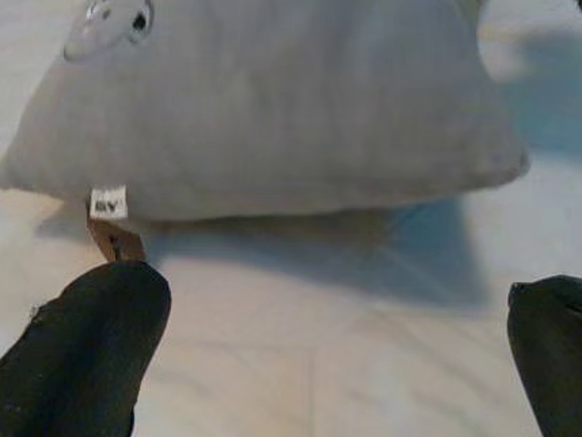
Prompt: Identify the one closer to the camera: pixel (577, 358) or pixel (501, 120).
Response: pixel (577, 358)

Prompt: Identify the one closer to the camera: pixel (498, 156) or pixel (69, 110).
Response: pixel (498, 156)

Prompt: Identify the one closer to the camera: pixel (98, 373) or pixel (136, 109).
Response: pixel (98, 373)

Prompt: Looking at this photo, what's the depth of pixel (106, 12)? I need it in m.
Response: approximately 0.258 m

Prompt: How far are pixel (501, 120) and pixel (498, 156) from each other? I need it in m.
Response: approximately 0.015 m

